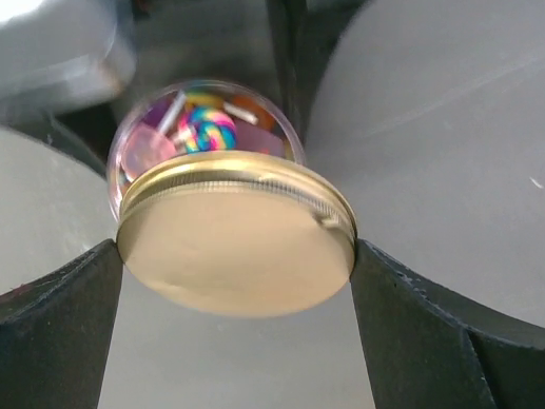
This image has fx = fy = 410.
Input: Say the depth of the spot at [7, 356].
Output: approx. 7.0 cm
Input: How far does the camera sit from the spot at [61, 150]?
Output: approx. 17.0 cm
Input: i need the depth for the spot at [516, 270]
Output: approx. 27.6 cm
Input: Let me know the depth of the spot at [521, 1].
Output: approx. 22.6 cm
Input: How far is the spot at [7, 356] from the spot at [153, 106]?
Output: approx. 11.7 cm
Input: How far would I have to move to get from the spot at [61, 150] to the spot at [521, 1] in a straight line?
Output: approx. 24.7 cm
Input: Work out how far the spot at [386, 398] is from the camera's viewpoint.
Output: approx. 11.3 cm
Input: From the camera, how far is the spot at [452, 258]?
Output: approx. 26.8 cm
